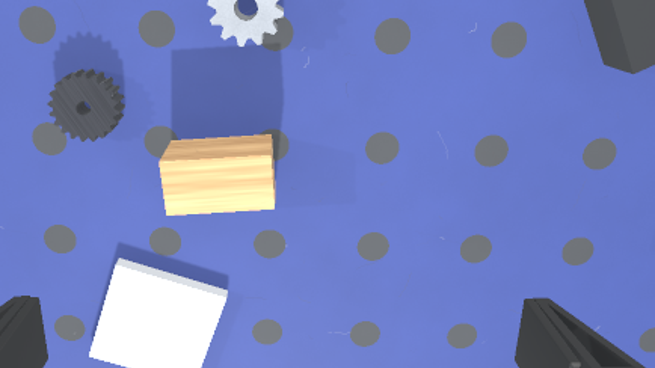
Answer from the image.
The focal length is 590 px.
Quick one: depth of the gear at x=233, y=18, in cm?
About 24 cm.
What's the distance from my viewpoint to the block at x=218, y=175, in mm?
About 252 mm.
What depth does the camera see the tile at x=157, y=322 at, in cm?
About 30 cm.
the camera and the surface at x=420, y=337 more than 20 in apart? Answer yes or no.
No.
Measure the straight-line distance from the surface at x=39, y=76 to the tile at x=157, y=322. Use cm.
About 14 cm.
